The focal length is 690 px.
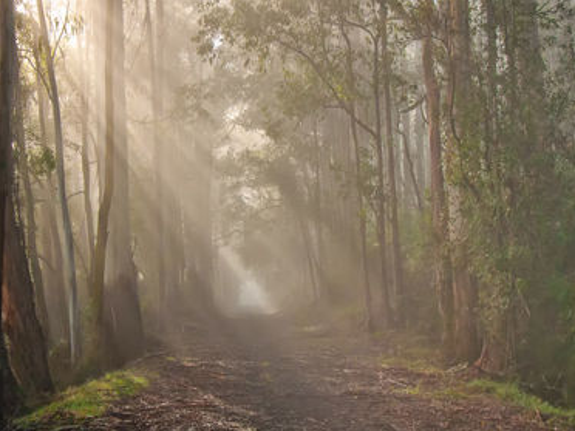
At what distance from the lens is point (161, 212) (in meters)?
22.1

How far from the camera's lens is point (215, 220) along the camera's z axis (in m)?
48.3

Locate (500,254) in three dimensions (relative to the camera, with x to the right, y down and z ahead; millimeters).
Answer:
(3215, 586, 10649)

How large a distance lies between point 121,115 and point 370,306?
8.02 metres

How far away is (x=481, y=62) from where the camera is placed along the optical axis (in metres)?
13.0

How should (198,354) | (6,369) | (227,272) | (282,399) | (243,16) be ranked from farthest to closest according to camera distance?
(227,272) → (243,16) → (198,354) → (282,399) → (6,369)

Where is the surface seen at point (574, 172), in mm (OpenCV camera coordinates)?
(6896, -1043, 17021)

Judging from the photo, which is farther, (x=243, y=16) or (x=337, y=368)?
(x=243, y=16)

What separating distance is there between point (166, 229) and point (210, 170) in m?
9.37

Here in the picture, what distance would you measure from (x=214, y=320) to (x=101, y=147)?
12052 millimetres

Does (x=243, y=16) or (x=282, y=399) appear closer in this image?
(x=282, y=399)

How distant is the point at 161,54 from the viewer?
2508cm

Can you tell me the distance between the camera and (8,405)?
7322 millimetres

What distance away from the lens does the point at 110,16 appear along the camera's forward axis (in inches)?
520

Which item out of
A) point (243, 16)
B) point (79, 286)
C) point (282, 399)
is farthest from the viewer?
point (79, 286)

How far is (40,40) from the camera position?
1341 centimetres

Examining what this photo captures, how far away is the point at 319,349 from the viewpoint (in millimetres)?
15918

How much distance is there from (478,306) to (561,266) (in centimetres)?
151

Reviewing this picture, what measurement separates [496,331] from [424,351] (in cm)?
311

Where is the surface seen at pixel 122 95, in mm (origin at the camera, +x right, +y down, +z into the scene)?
(-3773, -2763, 15646)

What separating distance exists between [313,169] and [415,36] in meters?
14.6

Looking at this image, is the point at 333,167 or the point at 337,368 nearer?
the point at 337,368

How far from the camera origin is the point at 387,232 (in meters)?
24.5
